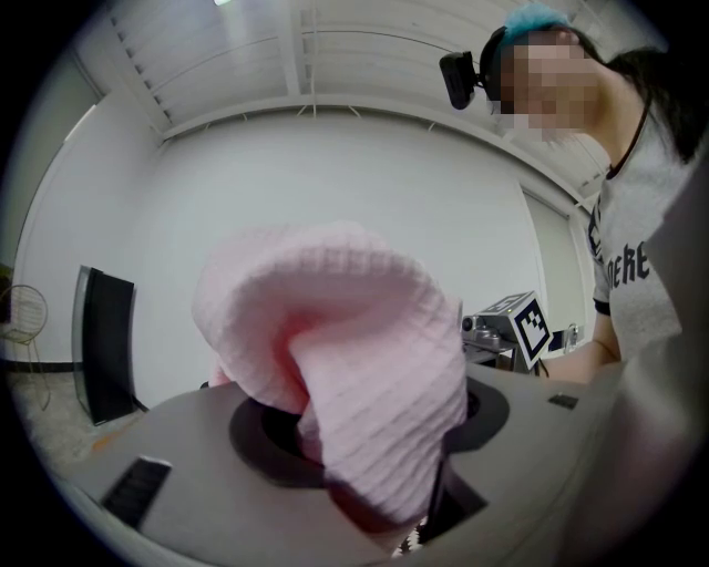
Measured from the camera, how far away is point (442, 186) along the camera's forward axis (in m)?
1.05

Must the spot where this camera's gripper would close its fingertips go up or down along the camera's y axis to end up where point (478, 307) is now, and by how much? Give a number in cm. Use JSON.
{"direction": "down", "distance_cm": 10.7}

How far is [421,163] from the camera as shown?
1.08 m

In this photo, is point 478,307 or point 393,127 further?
point 393,127

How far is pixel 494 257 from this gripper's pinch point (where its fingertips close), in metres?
1.26

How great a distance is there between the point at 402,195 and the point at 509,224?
0.92 metres

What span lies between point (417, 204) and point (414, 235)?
0.23 meters

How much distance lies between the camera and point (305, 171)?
998 mm

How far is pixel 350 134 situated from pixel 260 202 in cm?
90.3

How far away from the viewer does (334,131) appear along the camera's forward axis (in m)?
1.11

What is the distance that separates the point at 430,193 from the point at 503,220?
0.66 metres

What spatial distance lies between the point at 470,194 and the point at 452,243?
51.2 cm

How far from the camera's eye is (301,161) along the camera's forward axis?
1019 mm

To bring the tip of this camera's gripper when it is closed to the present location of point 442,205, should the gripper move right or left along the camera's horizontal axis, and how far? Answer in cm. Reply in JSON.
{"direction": "right", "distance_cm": 54.9}

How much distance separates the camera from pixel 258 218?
0.90m

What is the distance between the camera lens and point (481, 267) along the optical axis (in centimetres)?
93.2

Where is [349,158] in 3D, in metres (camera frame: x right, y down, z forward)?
(-0.074, -0.870, 1.041)

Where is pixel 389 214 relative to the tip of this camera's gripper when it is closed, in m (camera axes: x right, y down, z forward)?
(0.169, -0.452, 0.849)

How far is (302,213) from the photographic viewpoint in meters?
0.92

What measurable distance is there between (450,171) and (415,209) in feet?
1.86

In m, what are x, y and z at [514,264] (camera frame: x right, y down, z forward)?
(1.133, -0.120, 0.968)

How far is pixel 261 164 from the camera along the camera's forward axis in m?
1.00

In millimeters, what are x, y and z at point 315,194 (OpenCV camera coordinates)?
(-278, -538, 958)
